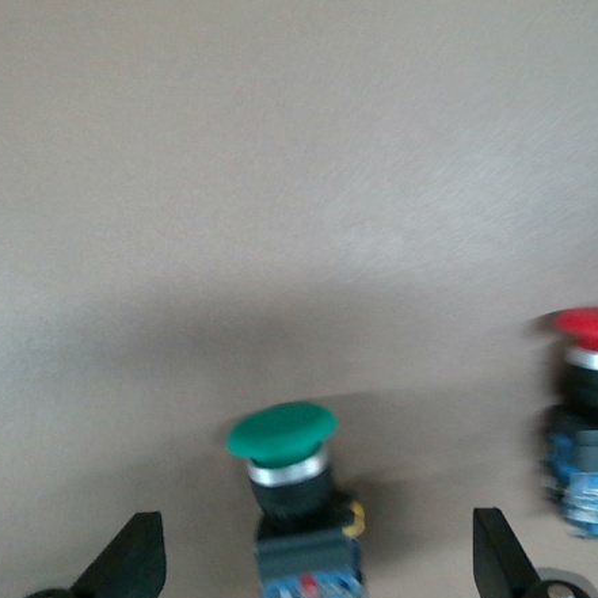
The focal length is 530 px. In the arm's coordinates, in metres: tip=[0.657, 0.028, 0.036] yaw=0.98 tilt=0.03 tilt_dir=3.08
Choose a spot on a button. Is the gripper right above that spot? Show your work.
Button: pixel (300, 528)
Spot straight below the gripper: (321, 501)
Gap right in the image ≈ -0.007 m
Gap up in the image ≈ -0.008 m
Image right, in the arm's axes = (cos(yaw), sin(yaw)) = (cos(0.98), sin(0.98)) = (0.557, 0.830)
Image up, in the arm's axes = (-sin(yaw), cos(yaw)) = (-0.830, 0.557)
Move = gap right × image right + gap up × image up = -0.007 × (0.557, 0.830) + (-0.008) × (-0.830, 0.557) = (0.003, -0.010) m
Target = tip + move = (0.657, 0.028) + (0.003, -0.010) = (0.660, 0.018) m
Distance to move = √(0.003² + (-0.010)²) = 0.010 m
Lined up (within 0.02 m)? 0.010 < 0.02, so yes
